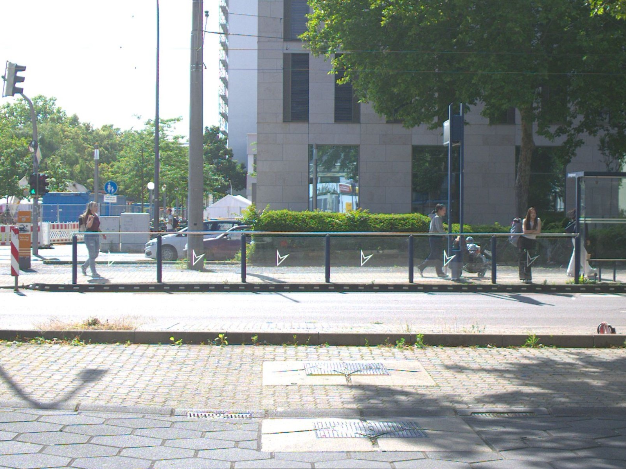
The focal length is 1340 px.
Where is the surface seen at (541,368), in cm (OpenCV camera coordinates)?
(224, 131, 1316)

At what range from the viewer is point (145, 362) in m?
13.3

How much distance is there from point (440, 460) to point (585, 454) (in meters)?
1.00

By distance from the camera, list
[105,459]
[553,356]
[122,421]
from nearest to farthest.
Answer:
[105,459], [122,421], [553,356]

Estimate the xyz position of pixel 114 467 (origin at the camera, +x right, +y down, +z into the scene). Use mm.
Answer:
(-1233, 1442, 8336)

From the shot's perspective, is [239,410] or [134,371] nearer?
[239,410]

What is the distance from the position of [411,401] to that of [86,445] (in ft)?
10.7

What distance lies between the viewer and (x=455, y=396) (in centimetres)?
1157

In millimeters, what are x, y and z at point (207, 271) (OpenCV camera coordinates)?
(-2644, 919, 33778)

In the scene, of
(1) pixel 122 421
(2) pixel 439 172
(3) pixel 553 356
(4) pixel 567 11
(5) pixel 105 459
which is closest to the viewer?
(5) pixel 105 459

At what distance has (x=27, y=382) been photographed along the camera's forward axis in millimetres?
11849

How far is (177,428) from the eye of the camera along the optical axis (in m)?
9.95

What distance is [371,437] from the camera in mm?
9486

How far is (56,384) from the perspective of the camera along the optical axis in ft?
38.6

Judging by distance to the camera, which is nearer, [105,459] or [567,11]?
[105,459]

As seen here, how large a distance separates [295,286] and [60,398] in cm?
1700

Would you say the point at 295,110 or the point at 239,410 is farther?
the point at 295,110

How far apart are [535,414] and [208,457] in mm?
3049

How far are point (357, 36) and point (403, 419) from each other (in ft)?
134

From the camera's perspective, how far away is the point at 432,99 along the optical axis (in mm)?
52597

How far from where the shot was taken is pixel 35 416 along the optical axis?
10336mm

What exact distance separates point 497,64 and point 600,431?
39.5 metres

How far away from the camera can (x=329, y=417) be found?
1062 centimetres
